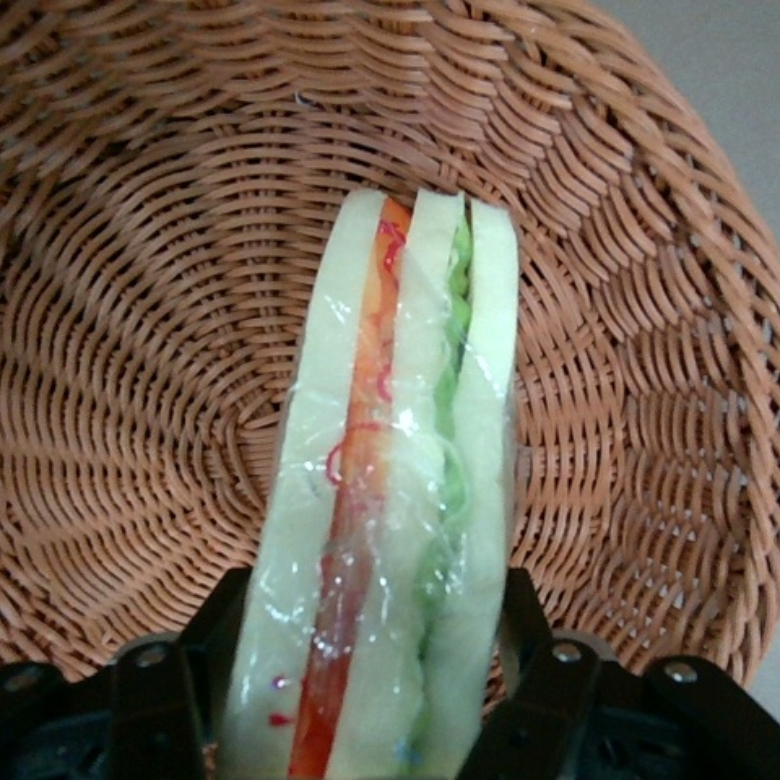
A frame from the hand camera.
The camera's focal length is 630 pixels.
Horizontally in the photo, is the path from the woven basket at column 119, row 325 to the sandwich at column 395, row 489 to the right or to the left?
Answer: right
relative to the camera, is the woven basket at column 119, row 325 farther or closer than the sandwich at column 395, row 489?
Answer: farther
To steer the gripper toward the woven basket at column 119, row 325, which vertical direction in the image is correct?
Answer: up
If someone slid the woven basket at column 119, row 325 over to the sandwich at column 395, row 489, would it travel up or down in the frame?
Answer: down
